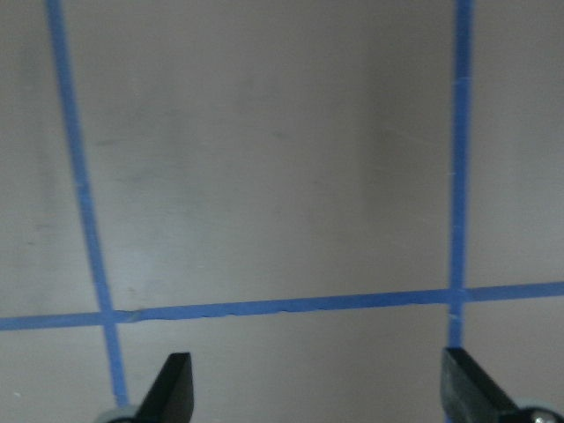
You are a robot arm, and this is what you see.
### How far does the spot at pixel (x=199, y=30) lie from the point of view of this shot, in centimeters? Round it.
approximately 24 cm

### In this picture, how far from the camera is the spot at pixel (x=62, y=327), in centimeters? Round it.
approximately 29 cm

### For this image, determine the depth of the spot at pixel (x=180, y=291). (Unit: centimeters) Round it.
approximately 28 cm

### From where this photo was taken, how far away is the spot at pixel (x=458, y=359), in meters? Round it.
approximately 0.13 m

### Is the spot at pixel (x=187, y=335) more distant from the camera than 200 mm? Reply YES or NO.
YES

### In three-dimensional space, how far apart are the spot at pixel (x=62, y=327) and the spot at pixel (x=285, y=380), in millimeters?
approximately 163 mm

